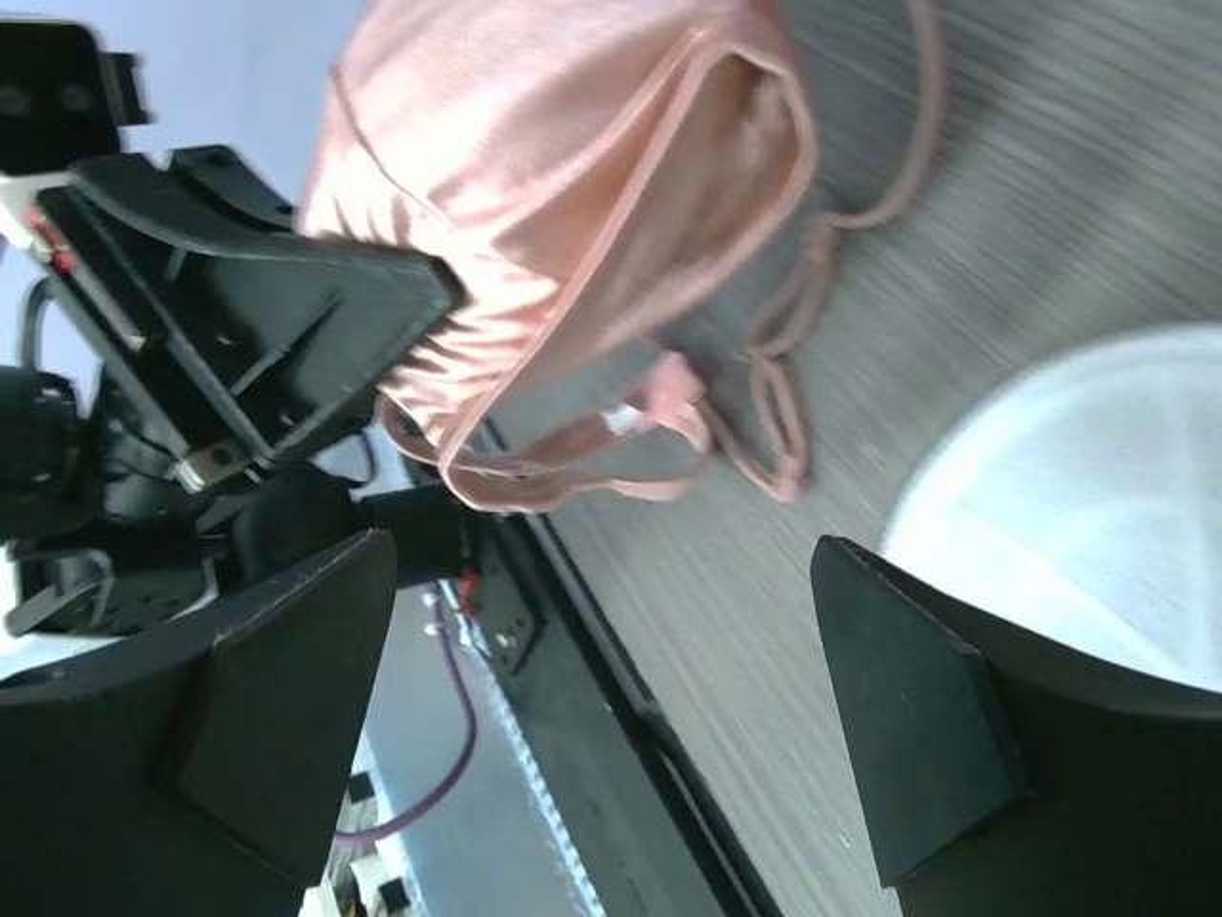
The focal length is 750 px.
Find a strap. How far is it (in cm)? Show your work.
Pixel: (669, 390)
Edges: (491, 511), (701, 411)
Span in the image = √((701 - 491)² + (511 - 411)²) = 233 px
True span ≈ 8.9 cm
Distance from the camera = focal length × true span / span in the image = 750 × 8.9 / 233 = 28.6 cm
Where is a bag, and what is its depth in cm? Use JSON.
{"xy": [596, 157], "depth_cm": 15.4}
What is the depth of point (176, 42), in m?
0.478
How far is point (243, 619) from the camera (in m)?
0.095
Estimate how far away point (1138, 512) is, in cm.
17.0
